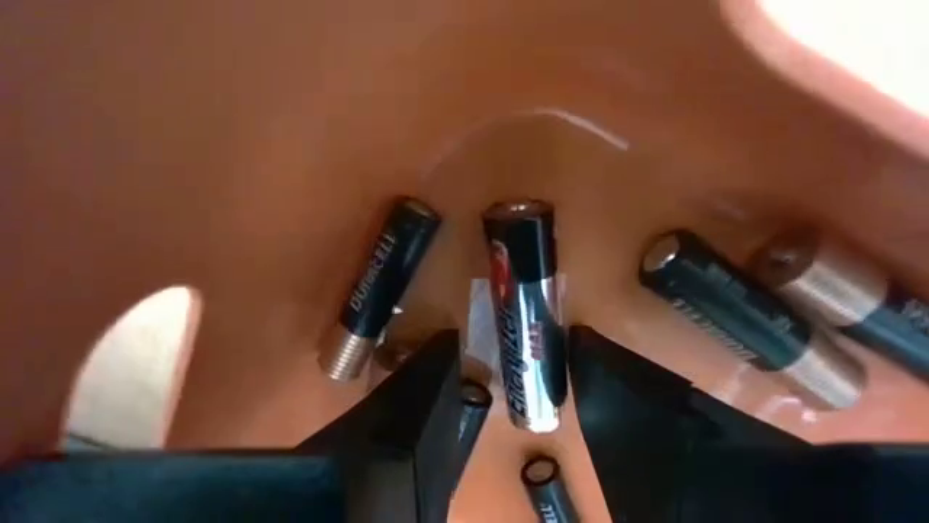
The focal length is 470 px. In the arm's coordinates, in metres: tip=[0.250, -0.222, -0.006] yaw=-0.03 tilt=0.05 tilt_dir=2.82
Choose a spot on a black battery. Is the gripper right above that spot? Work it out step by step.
Black battery: pixel (526, 314)
Going straight down, the gripper lands at: (512, 345)
Gap right in the picture ≈ 0.002 m
Gap up in the picture ≈ 0.014 m
Picture right, in the arm's axes = (cos(yaw), sin(yaw)) = (cos(-0.03), sin(-0.03)) = (1.000, -0.030)
Picture up, in the arm's axes = (-sin(yaw), cos(yaw)) = (0.030, 1.000)
Move = gap right × picture right + gap up × picture up = 0.002 × (1.000, -0.030) + 0.014 × (0.030, 1.000) = (0.002, 0.014) m
New position = tip + move = (0.250, -0.222) + (0.002, 0.014) = (0.252, -0.208) m
Length of the move = √(0.002² + 0.014²) = 0.014 m
Lined up (within 0.02 m)? 0.014 < 0.02, so yes
